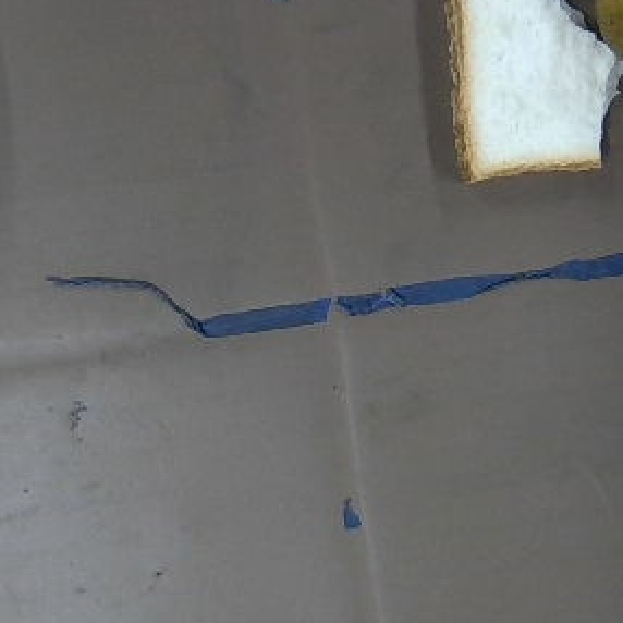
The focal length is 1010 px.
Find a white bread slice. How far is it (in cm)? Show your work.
Pixel: (534, 77)
Edge pixels: (450, 49), (598, 37)
Apparent size = sqrt((598 - 450)**2 + (49 - 37)**2) = 148 px
Real size ~ 6.1 cm
Depth = focal length * real size / apparent size = 1010 * 6.1 / 148 = 41.6 cm
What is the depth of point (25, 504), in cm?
46.3
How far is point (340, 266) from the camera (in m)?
0.448
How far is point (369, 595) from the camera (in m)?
0.468
